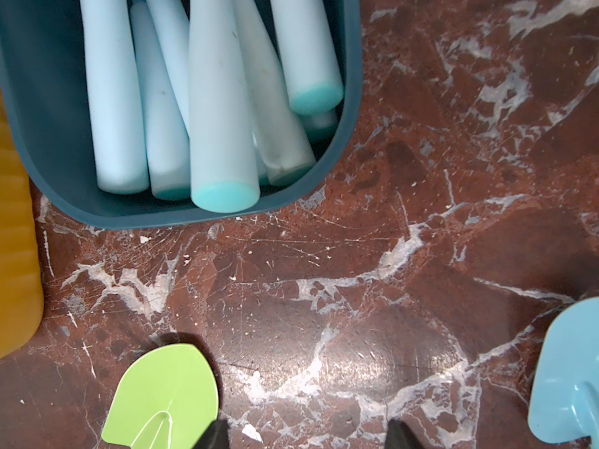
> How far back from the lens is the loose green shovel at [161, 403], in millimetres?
Somewhere near 232 millimetres.
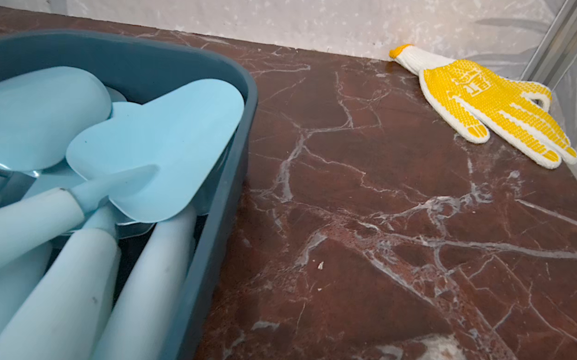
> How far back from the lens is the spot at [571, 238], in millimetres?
Somewhere near 219 millimetres.
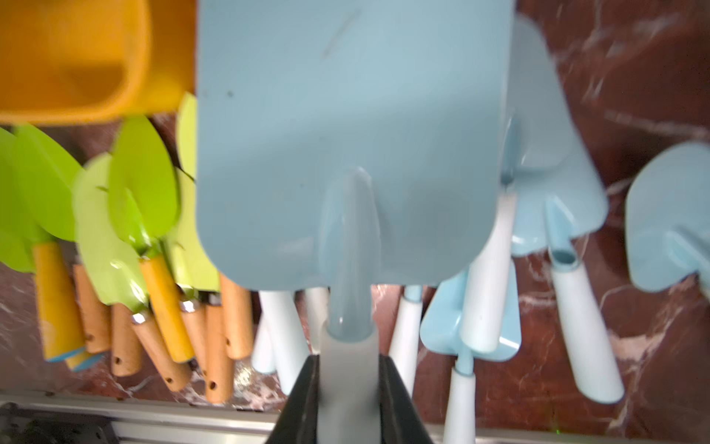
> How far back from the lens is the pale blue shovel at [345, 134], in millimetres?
Somewhere near 81 millimetres.
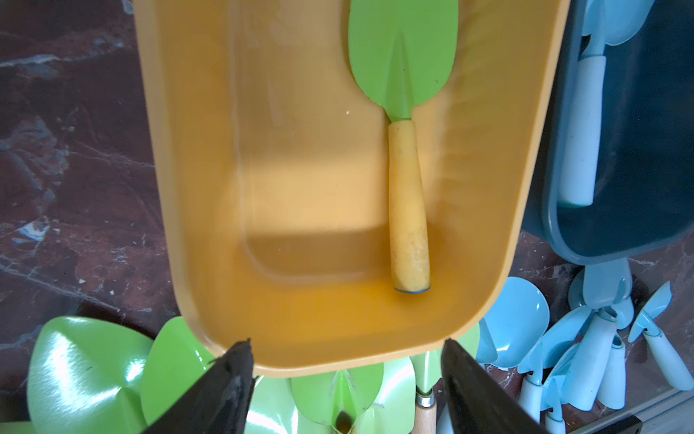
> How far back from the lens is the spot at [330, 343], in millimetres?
Somewhere near 131 millimetres.
